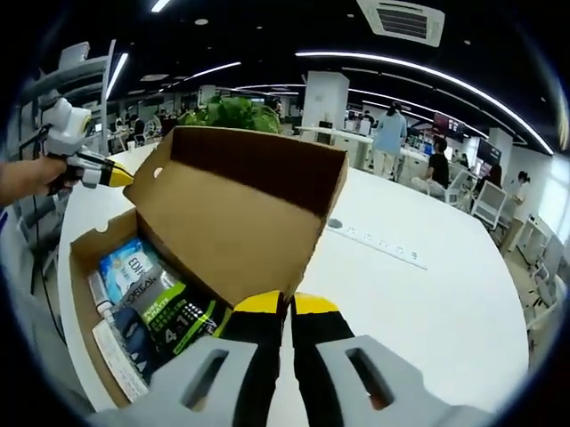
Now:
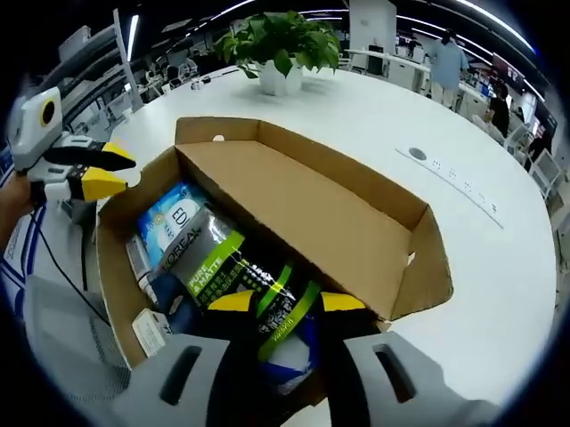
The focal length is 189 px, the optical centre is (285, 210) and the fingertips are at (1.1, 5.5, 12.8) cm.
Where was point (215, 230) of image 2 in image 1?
[166, 280]
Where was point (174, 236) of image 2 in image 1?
[130, 278]
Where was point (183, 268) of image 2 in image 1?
[140, 304]
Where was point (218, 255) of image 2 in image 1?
[166, 296]
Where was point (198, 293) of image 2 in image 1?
[149, 321]
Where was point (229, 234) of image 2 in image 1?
[176, 283]
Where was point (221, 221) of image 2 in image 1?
[170, 274]
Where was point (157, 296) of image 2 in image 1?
[115, 320]
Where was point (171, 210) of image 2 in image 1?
[128, 258]
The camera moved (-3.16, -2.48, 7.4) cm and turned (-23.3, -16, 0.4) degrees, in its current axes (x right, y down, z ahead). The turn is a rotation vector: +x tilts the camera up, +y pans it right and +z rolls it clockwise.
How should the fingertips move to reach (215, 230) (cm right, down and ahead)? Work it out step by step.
Match in image 1: (166, 280)
Lens distortion: too large to triangulate
Estimated depth ≈ 16.5 cm
Right of the camera ≈ -6.5 cm
Down from the camera ≈ 1.9 cm
From the fingertips = (right, down, depth) − fingertips = (-6.5, 1.9, 16.5) − (1.1, 5.5, 12.8) = (-7.6, -3.6, 3.7) cm
Would closing now pinch that exact spot? no
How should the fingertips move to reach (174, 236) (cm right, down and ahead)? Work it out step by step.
Match in image 1: (130, 278)
Lens distortion: too large to triangulate
Estimated depth ≈ 19.0 cm
Right of the camera ≈ -13.0 cm
Down from the camera ≈ 3.0 cm
From the fingertips = (right, down, depth) − fingertips = (-13.0, 3.0, 19.0) − (1.1, 5.5, 12.8) = (-14.1, -2.5, 6.2) cm
Would closing now pinch that exact spot? no
